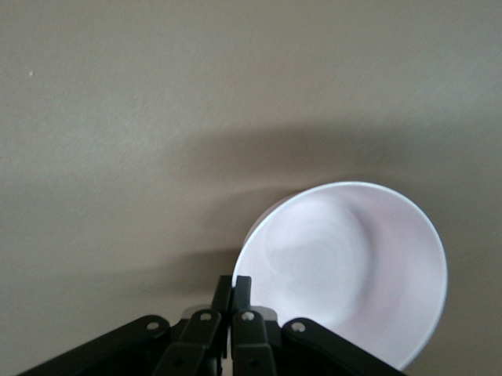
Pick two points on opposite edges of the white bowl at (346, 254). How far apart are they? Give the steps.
True size ~ 10.4 cm
Opposite edges: (253, 226), (445, 298)
Size in pixels = sqrt((445 - 253)**2 + (298 - 226)**2) = 205 px
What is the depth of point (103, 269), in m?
0.195
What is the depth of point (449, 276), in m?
0.207
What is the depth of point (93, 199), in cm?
18.8
